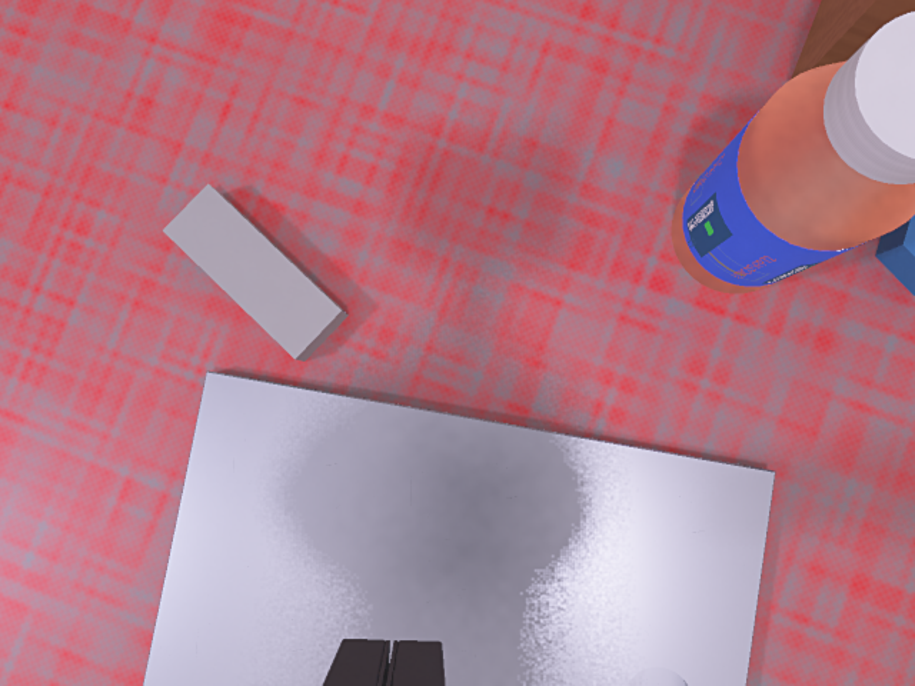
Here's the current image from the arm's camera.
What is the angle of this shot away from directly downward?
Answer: 6 degrees
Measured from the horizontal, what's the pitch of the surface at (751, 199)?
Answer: 90 degrees
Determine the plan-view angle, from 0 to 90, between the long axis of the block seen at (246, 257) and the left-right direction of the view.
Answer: 43 degrees
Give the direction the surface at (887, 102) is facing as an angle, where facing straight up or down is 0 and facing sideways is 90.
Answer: 0 degrees
